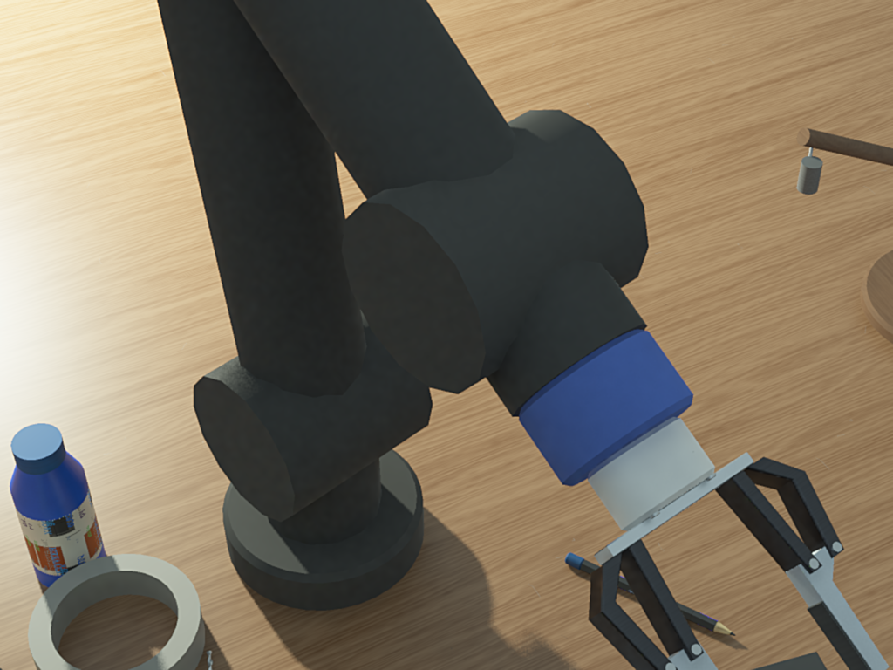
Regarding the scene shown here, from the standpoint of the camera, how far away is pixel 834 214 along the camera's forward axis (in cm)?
122.9

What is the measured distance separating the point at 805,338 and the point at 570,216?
0.50m

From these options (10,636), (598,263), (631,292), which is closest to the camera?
(598,263)

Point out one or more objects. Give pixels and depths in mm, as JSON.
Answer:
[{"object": "bottle", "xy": [52, 503], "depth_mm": 904}]

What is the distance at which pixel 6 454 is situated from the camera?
104.4cm

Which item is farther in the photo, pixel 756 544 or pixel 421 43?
pixel 756 544

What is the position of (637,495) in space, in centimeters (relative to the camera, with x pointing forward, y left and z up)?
(66.4, -8.3, -7.0)

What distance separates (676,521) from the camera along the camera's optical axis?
3.255ft

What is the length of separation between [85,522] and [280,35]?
0.39m

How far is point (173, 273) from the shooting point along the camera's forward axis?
1185 millimetres

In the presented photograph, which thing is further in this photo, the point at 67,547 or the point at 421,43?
the point at 67,547

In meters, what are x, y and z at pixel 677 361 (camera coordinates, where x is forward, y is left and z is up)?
(1.104, -0.168, -0.019)

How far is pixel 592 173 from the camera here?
684mm

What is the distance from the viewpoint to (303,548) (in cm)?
93.4

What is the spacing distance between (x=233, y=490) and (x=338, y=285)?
204 mm

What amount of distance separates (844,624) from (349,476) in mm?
322

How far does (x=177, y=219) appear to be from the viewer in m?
1.24

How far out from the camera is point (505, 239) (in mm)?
655
